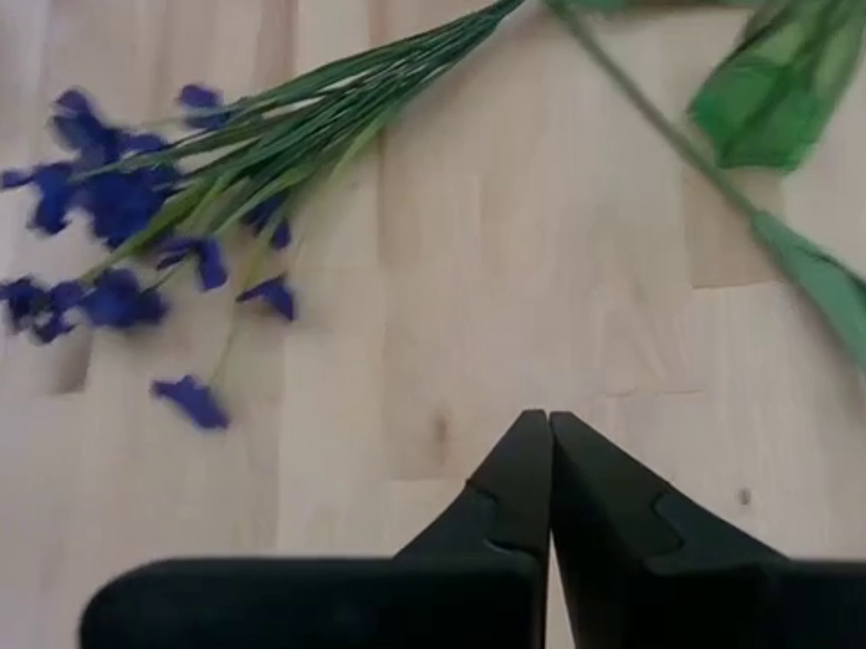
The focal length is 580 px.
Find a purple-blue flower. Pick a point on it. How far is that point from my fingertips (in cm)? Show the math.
Where the fingertips would meet: pixel (550, 428), depth ≈ 10.9 cm
Purple-blue flower: pixel (184, 390), depth ≈ 24.9 cm
Ahead = object depth − fingertip depth = 24.9 − 10.9 = 14.0 cm
Right of the fingertips ≈ -14.4 cm
Down from the fingertips ≈ 0.8 cm
Straight-line distance = √(ahead² + right² + down²) = √(14.0² + (-14.4)² + 0.8²) = 20.1 cm
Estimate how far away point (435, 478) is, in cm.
25.0
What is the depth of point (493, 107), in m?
0.288
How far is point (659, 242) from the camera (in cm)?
26.8
